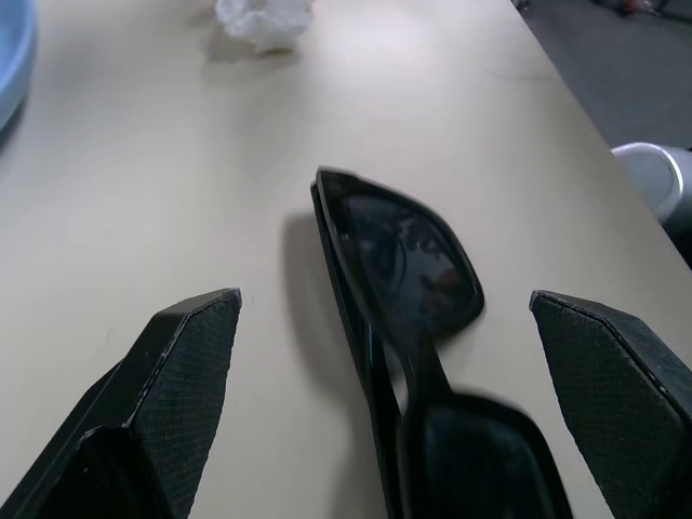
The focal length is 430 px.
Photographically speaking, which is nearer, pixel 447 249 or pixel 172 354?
pixel 172 354

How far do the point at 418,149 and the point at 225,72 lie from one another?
9.6 cm

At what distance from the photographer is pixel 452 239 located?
15.1cm

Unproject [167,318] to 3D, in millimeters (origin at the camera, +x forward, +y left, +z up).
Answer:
(76, 32, -10)

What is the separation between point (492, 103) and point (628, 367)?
0.168 meters

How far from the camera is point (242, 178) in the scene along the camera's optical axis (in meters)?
0.164

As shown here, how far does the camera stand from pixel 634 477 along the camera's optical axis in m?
0.067

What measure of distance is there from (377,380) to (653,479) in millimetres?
68

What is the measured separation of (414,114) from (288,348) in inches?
4.85

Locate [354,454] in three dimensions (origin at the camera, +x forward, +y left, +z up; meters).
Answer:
(0.117, -0.002, -0.054)

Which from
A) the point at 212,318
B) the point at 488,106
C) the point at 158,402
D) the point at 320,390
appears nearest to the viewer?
the point at 158,402

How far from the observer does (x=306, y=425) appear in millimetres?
120

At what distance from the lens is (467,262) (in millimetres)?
149

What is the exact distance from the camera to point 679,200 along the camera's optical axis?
1.088 feet

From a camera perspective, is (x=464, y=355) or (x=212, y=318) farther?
(x=464, y=355)

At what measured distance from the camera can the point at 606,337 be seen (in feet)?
0.243

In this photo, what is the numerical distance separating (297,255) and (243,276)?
0.065ft

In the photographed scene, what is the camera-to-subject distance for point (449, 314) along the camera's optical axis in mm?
134

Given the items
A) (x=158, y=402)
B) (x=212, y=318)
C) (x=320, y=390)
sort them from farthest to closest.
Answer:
1. (x=320, y=390)
2. (x=212, y=318)
3. (x=158, y=402)

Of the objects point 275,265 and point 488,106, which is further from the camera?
point 488,106

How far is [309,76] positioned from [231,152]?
60 mm

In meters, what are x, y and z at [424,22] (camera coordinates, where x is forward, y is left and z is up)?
(0.233, -0.043, 0.133)

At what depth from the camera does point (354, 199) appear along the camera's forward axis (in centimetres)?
14.3
